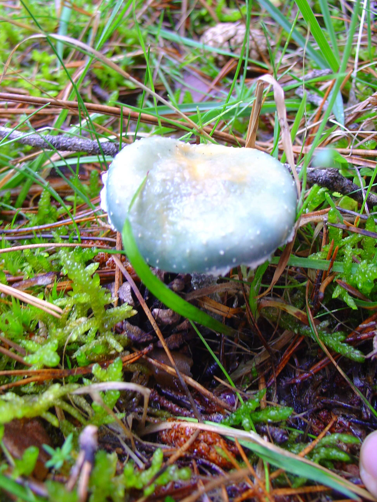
The green grass blade at (x=297, y=467) is approximately 0.3 centimetres in width.
The direct distance between the pale dried grass blade at (x=283, y=125) and the green grass blade at (x=297, y=467) works out to 8.5 centimetres.
The green grass blade at (x=297, y=467) is at a depth of 9.2 centimetres.
